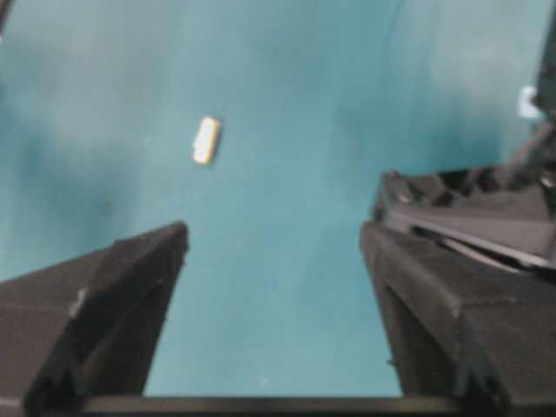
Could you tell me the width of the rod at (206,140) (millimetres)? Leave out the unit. 15
